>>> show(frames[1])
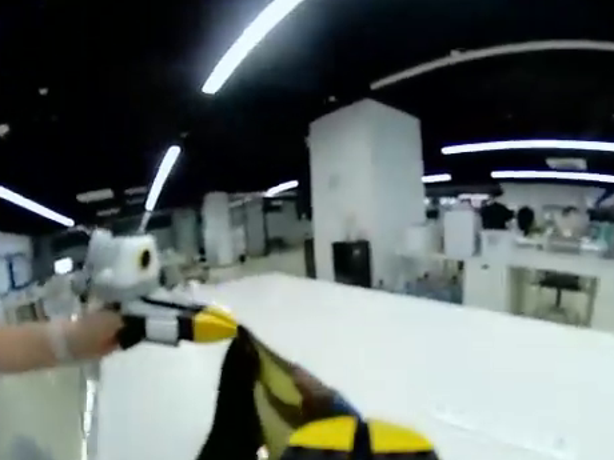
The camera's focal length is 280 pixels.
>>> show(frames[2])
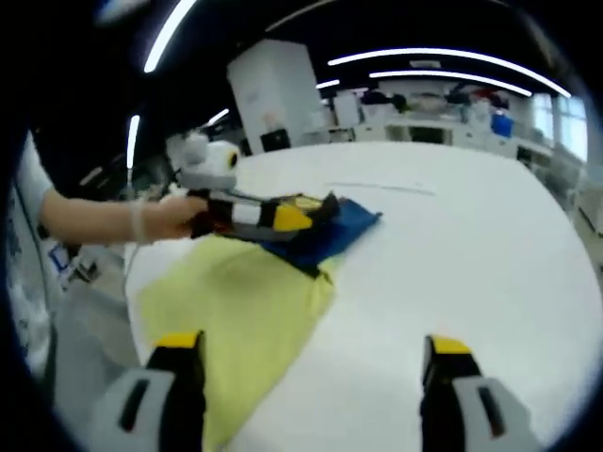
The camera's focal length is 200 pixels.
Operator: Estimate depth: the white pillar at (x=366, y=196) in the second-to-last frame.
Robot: The depth is 2.93 m.
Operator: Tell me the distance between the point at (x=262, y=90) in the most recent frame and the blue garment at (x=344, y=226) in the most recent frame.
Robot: Approximately 3.05 m.
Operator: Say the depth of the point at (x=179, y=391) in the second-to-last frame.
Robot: 0.53 m or so.
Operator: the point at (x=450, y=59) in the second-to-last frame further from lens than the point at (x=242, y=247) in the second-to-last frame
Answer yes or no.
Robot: no
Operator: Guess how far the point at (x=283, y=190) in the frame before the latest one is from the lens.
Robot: It's about 5.74 m away.
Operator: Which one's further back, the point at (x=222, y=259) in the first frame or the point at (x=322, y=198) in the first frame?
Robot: The farther one is the point at (x=222, y=259) in the first frame.
